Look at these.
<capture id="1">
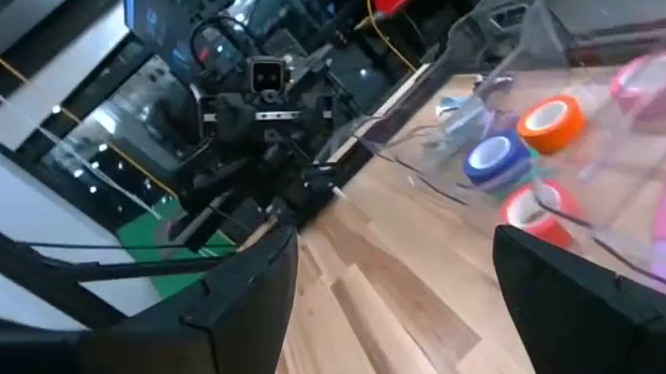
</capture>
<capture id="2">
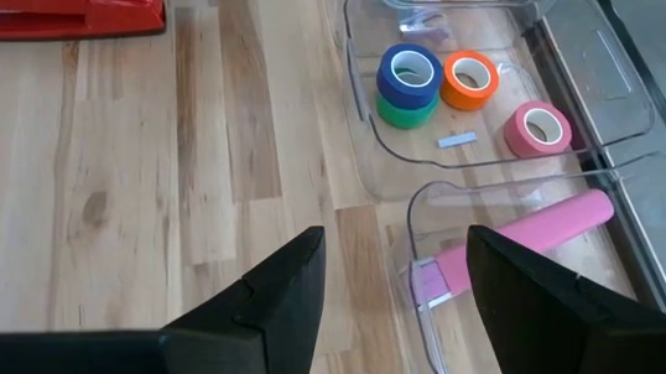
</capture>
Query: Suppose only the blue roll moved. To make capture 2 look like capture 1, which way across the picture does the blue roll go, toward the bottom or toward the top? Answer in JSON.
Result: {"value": "toward the bottom"}
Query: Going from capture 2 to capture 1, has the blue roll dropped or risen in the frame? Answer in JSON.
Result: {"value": "dropped"}
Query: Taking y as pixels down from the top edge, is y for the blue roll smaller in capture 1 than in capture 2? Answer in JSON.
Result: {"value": "no"}
